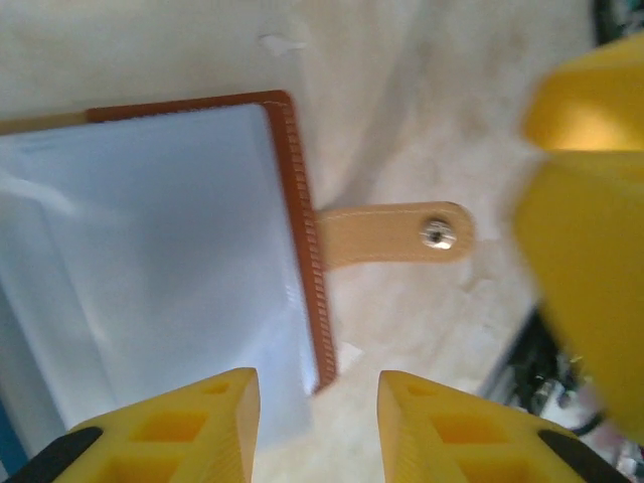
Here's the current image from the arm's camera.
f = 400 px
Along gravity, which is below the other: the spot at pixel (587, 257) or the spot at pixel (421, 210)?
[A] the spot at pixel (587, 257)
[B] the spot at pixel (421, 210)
[B] the spot at pixel (421, 210)

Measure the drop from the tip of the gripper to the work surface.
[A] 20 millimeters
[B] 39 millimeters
[B] 39 millimeters

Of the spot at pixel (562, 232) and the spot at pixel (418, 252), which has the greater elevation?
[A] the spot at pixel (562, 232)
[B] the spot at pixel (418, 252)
[A] the spot at pixel (562, 232)

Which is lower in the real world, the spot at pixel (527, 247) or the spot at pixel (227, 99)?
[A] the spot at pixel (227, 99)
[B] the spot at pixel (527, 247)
[A] the spot at pixel (227, 99)

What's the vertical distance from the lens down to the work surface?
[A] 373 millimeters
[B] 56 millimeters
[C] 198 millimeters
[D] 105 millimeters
[D] 105 millimeters

